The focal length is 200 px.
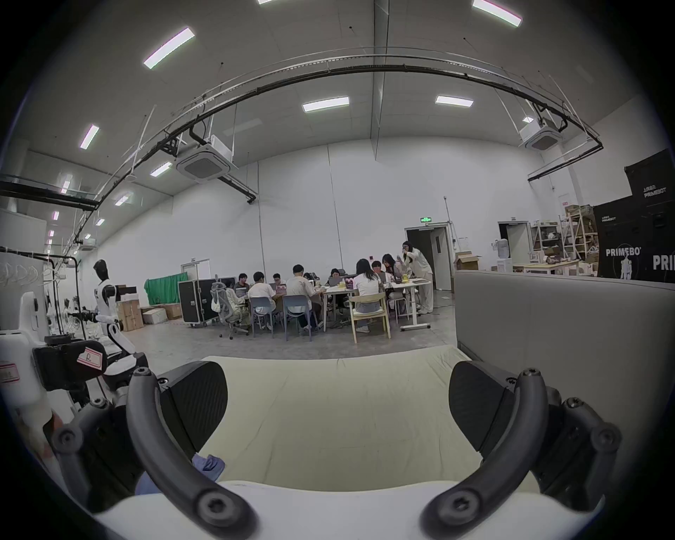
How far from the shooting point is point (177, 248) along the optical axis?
21.992 ft

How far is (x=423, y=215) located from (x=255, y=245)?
559.3 cm

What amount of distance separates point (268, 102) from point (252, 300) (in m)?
4.741

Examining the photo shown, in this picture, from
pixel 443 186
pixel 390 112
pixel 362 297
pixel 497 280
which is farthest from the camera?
pixel 443 186

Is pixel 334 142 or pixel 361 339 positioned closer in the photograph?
pixel 361 339

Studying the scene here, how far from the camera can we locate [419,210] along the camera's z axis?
5.834 m

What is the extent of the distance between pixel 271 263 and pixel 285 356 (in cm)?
422.3

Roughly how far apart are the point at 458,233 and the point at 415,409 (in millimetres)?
6478

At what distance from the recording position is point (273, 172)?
626.8cm

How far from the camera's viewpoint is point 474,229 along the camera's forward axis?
5.650 meters

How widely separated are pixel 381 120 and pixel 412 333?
19.522 feet

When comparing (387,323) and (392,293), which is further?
(392,293)

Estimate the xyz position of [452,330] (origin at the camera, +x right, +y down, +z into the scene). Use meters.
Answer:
(1.729, 0.902, 2.601)

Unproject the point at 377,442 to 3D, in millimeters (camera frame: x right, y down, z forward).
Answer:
(138, 593, 514)

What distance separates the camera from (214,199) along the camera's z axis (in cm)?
649.3

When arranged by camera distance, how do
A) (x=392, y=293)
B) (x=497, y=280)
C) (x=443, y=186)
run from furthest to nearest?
(x=443, y=186), (x=392, y=293), (x=497, y=280)

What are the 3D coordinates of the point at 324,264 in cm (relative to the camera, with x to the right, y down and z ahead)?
(-38.9, -17.1, 609.5)

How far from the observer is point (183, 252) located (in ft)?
21.873

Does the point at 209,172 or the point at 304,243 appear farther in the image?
the point at 304,243

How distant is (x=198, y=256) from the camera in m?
6.581

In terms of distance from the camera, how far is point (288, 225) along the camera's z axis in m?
6.208

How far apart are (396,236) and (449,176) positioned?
300.1 cm

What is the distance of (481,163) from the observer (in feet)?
18.180
